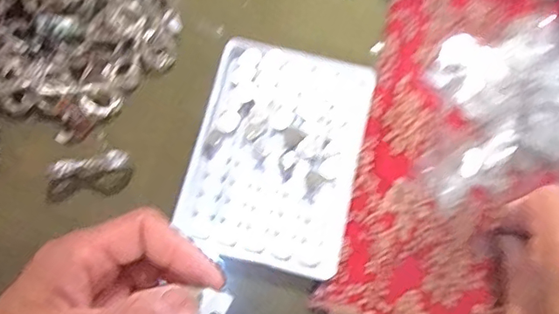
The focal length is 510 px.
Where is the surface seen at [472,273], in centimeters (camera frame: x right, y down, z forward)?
(10.8, 6.6, 28.9)

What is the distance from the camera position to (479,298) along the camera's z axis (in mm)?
284

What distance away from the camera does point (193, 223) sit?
0.291m

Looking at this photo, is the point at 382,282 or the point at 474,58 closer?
the point at 382,282

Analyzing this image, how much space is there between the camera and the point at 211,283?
0.777ft

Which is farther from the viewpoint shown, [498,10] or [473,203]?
[498,10]

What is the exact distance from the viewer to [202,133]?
0.303 metres

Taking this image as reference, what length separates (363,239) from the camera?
29.3 centimetres

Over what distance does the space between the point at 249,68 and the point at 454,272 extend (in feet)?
0.554

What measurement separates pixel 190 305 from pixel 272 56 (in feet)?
0.526

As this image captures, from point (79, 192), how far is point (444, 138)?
0.722 feet

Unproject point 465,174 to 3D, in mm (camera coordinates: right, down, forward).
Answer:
(110, 10, 304)

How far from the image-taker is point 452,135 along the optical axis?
310 mm

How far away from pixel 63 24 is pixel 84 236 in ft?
0.451

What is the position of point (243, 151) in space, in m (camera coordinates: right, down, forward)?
(-0.021, -0.003, 0.304)

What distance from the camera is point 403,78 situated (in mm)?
321

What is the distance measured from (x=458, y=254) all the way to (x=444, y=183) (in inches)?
1.63

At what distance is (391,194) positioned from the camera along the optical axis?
29.9cm

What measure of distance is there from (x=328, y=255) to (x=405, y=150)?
7.8 centimetres

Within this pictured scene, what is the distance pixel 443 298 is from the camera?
0.284 m
